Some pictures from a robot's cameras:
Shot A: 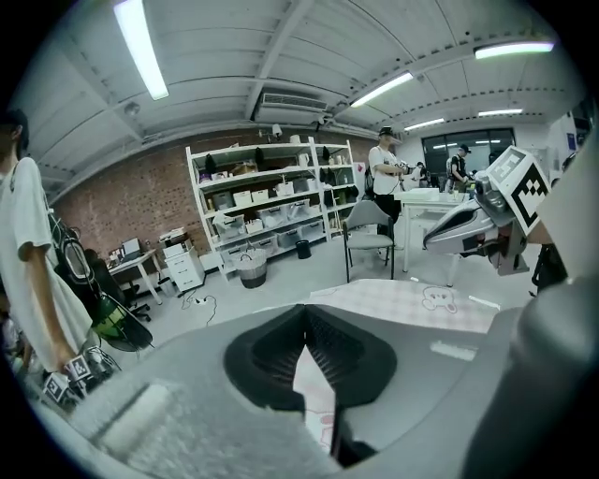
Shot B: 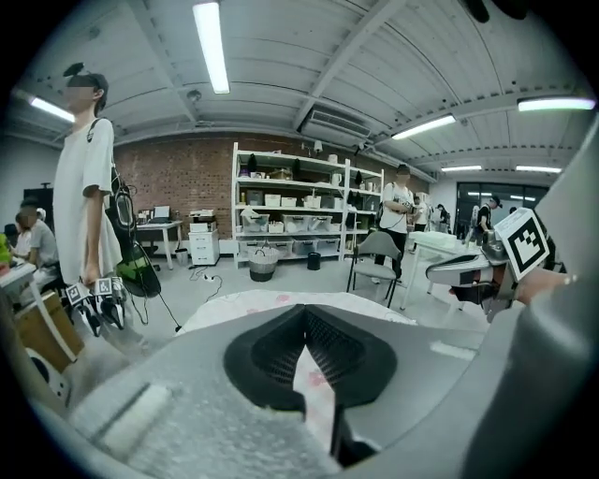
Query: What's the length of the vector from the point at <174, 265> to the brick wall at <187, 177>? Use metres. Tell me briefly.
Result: Around 1.69 m, point to point.
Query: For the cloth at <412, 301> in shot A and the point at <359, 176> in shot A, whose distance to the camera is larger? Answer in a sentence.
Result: The point at <359, 176> in shot A is the more distant one.
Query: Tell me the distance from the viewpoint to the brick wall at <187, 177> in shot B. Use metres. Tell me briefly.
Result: Looks like 2.19 m.
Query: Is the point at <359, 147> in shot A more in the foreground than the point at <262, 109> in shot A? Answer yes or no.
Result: no
